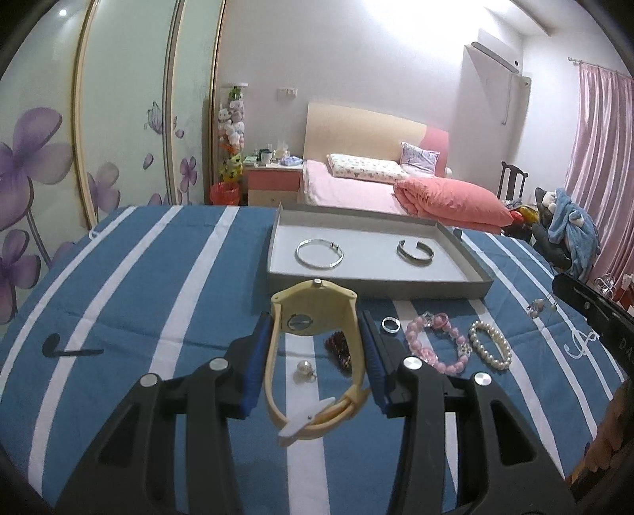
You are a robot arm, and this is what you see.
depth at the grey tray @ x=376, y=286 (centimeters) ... 27.6
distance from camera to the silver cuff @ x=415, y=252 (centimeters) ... 40.3
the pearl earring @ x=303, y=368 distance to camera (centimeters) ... 19.7
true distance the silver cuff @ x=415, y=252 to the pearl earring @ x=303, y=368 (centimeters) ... 29.6
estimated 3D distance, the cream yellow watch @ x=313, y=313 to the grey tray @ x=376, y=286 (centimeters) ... 16.1
